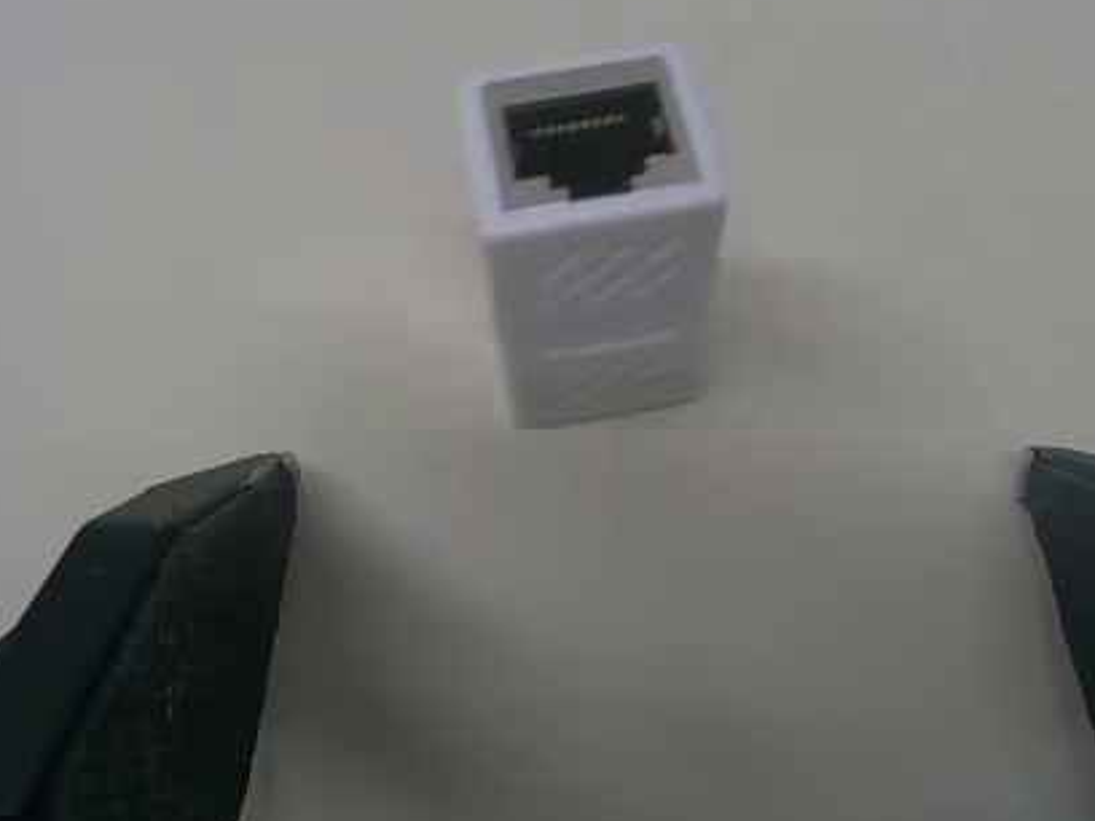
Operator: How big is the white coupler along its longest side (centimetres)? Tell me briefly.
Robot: 3.4 cm end to end.
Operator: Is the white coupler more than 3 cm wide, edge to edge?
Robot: No
